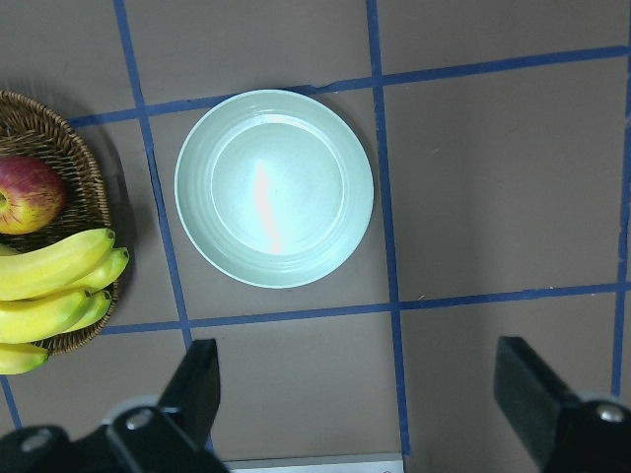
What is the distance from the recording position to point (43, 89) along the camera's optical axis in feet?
1.524

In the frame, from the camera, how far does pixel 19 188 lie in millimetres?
423

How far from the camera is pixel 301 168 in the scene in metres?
0.465

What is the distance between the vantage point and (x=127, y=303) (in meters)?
0.521

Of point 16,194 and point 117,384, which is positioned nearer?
point 16,194

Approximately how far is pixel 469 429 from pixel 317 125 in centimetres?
38.8

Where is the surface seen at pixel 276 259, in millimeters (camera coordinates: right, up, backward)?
(-49, -26, -488)

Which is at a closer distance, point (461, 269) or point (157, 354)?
point (461, 269)

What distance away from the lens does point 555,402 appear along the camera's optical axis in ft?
0.353

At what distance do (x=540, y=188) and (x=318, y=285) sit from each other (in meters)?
0.248

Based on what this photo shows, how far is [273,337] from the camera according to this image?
0.522 m

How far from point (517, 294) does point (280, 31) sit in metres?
0.361

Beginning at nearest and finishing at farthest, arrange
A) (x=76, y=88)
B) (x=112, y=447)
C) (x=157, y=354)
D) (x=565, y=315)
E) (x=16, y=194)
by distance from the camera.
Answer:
(x=112, y=447), (x=16, y=194), (x=76, y=88), (x=565, y=315), (x=157, y=354)

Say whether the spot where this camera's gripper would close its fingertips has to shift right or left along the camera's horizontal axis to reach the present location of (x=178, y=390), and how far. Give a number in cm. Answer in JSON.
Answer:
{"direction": "left", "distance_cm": 4.7}

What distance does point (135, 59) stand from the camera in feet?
1.484

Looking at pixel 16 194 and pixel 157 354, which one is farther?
pixel 157 354

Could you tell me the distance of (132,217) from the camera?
49.4cm

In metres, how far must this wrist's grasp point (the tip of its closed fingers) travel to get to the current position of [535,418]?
0.061

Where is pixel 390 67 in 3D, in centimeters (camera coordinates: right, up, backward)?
(6.5, 16.0, -44.1)

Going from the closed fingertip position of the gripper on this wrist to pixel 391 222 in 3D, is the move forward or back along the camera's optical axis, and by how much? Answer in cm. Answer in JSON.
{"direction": "forward", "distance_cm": 32.1}

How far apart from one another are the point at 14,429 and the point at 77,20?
0.493 meters

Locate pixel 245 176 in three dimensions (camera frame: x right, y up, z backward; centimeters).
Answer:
(-7.8, 5.9, -47.0)

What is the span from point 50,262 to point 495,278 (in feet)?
1.416

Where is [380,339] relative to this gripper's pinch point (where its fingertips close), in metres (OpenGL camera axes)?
(0.052, -0.078, -0.356)

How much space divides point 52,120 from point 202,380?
42.1cm

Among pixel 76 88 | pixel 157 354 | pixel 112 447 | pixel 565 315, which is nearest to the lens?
pixel 112 447

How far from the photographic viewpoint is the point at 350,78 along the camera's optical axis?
0.446 meters
